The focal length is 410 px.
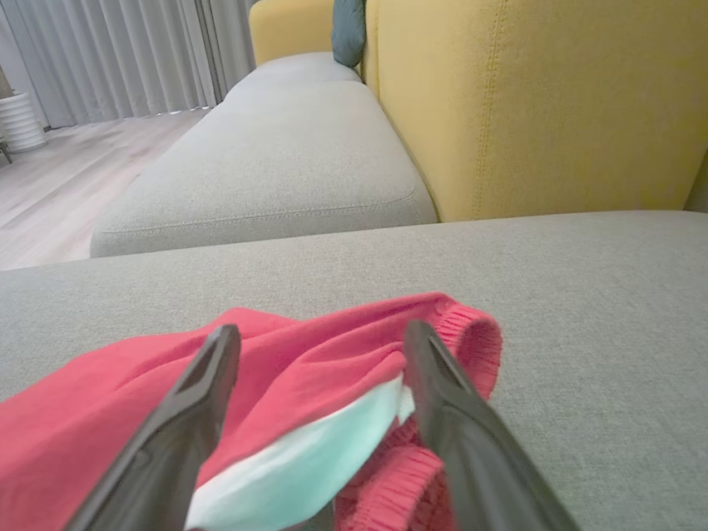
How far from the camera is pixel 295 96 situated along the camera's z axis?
1.259 m

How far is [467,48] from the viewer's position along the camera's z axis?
1.727 feet

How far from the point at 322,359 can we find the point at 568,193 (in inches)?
19.52

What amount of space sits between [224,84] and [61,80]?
4.667 feet

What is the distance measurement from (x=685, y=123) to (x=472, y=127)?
24.4 centimetres

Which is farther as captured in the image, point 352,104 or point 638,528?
point 352,104

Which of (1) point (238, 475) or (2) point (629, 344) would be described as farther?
(2) point (629, 344)

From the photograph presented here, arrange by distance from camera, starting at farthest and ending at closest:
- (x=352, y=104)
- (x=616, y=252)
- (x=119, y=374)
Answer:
(x=352, y=104) → (x=616, y=252) → (x=119, y=374)

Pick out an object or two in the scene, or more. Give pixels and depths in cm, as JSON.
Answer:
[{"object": "gathered elastic waistband", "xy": [466, 337], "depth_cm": 18.6}, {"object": "yellow backrest", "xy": [557, 95], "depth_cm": 49.6}]

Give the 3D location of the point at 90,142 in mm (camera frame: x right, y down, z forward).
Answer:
(-1932, -906, 2900)

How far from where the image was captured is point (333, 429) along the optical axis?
0.483ft

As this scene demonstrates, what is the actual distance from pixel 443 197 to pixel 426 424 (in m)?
0.591

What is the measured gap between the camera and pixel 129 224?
0.619 metres

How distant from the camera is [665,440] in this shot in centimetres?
20.9

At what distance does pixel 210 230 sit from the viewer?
0.611 metres

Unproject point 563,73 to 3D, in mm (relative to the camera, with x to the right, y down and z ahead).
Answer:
(229, -210, 485)

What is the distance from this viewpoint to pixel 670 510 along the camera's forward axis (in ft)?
0.590

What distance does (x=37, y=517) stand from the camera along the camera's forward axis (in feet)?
0.481
